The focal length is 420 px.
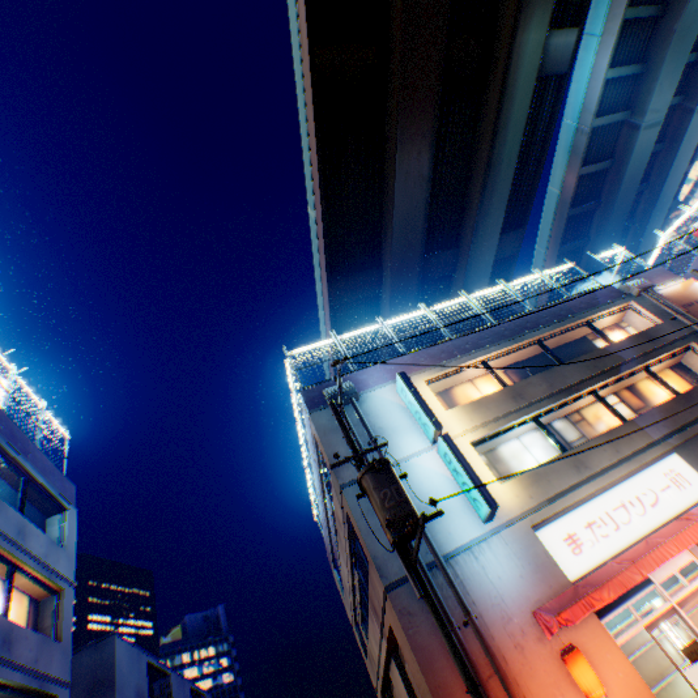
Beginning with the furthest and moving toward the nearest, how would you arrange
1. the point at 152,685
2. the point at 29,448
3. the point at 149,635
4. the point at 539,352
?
the point at 149,635
the point at 152,685
the point at 539,352
the point at 29,448

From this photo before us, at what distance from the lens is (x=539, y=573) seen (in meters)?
11.0

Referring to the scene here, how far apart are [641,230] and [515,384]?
32.1m

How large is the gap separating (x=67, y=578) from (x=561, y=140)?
3828 centimetres

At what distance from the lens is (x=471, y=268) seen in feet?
105

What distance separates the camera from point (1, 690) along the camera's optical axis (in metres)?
11.8

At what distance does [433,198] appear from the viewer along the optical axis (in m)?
28.1

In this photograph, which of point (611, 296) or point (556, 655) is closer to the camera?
point (556, 655)

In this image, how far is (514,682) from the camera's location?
9.53 metres

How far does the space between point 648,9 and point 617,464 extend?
28263mm

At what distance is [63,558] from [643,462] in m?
19.9

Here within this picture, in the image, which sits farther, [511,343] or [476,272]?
[476,272]

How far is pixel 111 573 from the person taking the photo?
240 ft

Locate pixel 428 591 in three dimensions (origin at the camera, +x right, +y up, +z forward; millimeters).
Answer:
(1627, -4830, 8627)

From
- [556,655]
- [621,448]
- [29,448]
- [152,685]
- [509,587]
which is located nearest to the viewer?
[556,655]

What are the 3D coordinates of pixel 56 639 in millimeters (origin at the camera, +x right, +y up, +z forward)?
(-9048, -9016, 14238)

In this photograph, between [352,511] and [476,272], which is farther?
[476,272]

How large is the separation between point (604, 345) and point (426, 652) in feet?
42.9

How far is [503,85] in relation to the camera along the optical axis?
75.1ft

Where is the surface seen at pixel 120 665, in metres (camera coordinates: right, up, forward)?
(-9.52, -13.29, 19.15)

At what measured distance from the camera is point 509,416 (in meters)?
14.4

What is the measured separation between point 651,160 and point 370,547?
38.7 metres

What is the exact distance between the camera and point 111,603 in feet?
230
